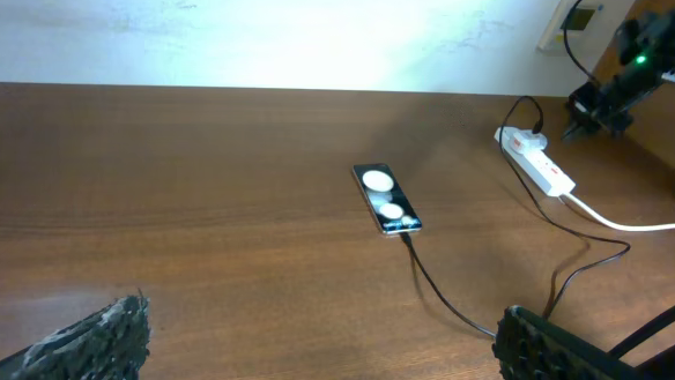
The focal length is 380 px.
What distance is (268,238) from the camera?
0.542m

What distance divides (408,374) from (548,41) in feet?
3.073

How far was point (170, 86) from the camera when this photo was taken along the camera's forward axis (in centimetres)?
80.2

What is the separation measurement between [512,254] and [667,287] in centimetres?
26.0

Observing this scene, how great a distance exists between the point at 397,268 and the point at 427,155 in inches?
12.28

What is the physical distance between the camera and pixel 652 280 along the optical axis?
2.025 ft

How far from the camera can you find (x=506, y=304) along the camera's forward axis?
52.8 centimetres

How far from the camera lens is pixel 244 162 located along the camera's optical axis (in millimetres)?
660

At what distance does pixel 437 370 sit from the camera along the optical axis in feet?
1.444

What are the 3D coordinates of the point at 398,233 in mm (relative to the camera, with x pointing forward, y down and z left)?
(593, 69, -95)

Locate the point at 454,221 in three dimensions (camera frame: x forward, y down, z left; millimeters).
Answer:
(639, 53, -198)

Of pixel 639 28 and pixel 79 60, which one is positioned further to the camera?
pixel 79 60

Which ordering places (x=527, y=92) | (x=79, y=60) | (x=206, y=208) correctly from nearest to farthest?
1. (x=206, y=208)
2. (x=79, y=60)
3. (x=527, y=92)

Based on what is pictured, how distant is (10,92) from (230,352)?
676 mm

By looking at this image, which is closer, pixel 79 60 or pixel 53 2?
pixel 53 2

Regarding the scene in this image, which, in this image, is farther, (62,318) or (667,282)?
(667,282)

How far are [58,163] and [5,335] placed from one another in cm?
29.0

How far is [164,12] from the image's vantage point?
0.703 metres

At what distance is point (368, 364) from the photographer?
16.96 inches

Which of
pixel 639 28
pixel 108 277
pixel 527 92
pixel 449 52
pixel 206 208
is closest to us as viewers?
pixel 108 277

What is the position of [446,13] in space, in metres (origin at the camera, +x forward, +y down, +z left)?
(0.862, -0.406, -0.250)

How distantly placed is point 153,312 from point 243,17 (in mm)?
583

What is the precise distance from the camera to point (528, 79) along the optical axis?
106.4 centimetres
